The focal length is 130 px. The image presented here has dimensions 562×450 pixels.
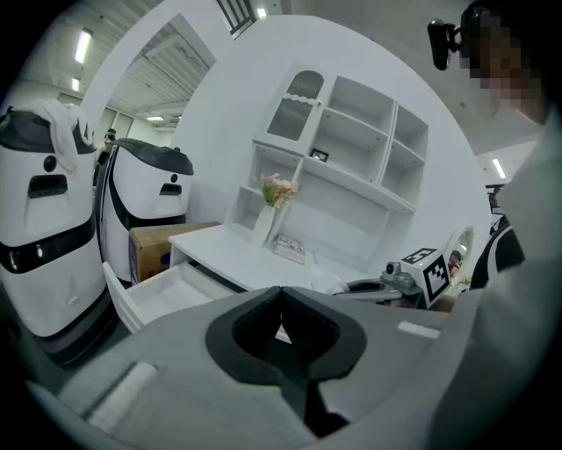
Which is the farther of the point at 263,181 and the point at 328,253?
the point at 328,253

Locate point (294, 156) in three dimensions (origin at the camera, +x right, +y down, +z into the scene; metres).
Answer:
(0.071, -0.351, 0.654)

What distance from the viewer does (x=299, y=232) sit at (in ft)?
3.095

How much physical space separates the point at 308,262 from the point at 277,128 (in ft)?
2.503

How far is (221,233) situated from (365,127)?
38.85 inches

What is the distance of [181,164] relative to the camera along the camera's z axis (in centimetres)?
68.7

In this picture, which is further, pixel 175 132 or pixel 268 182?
pixel 175 132

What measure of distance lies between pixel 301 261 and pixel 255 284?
13.52 inches

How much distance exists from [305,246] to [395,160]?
0.893m

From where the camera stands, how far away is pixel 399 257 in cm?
60.9

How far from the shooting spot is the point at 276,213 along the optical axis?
66.0 centimetres

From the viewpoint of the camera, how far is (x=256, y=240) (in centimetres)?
65.2

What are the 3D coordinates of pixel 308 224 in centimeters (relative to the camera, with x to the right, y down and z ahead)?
(19.6, 0.8, 92.9)

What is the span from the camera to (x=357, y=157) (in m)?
0.816

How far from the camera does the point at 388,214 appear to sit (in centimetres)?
81.8

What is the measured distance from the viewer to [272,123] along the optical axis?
63.5 centimetres

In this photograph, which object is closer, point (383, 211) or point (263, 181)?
point (263, 181)
